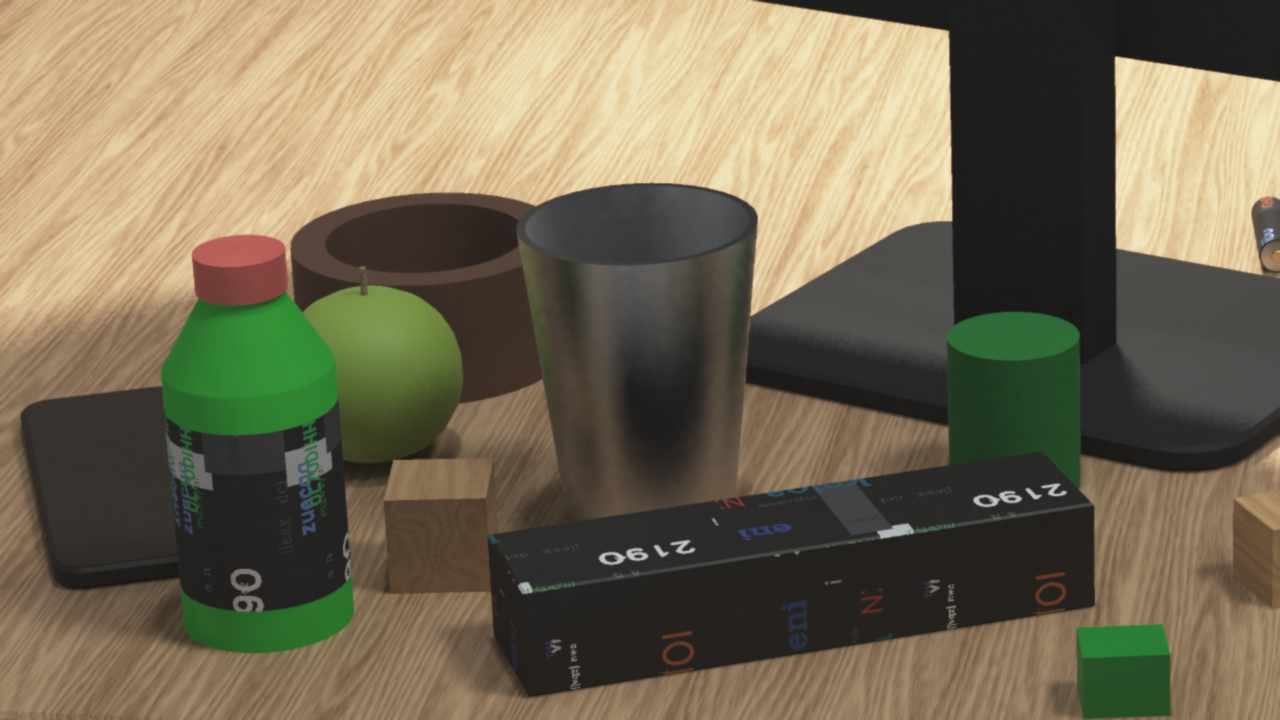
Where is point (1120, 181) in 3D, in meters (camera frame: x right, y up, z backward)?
(0.200, 0.074, -1.772)

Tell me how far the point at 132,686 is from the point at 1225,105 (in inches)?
26.88

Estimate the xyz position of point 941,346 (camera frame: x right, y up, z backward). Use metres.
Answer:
(0.112, 0.005, -1.581)

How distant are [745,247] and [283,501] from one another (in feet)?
0.579

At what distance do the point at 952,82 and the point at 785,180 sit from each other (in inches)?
9.82

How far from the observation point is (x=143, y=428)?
1.545 meters

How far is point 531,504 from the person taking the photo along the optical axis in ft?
4.875

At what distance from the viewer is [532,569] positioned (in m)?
1.345

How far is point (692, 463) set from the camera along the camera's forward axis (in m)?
1.428

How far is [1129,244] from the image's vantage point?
5.582 feet

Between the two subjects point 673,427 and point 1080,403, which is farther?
point 1080,403

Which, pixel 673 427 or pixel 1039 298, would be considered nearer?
pixel 673 427

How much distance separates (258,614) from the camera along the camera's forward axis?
137.8 cm

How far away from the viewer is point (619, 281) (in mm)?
1392

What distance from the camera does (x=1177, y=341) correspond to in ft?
5.167

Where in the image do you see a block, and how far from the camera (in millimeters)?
[1123, 671], 1307 millimeters

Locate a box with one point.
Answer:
[790,572]

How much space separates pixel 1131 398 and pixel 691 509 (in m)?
0.217
